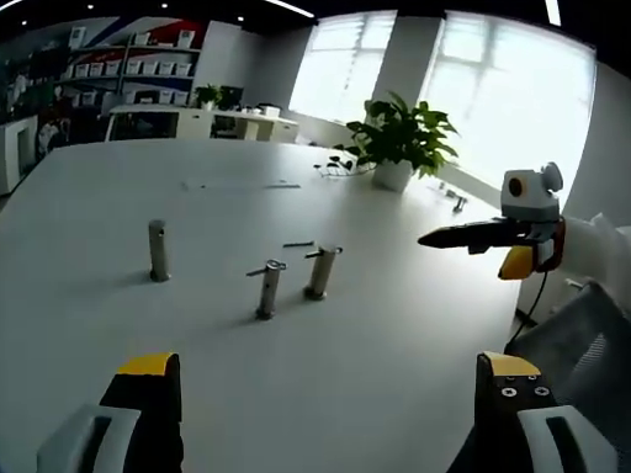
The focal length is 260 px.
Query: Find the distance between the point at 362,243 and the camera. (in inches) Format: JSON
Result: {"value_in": 18}
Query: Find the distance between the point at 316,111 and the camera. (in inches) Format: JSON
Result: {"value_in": 145}
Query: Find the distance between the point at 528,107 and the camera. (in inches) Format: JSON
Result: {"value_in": 63}
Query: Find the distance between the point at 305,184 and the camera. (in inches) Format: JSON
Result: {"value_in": 27}
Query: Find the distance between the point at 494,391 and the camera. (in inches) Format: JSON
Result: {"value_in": 3}
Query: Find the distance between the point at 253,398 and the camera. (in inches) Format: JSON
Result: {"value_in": 7}
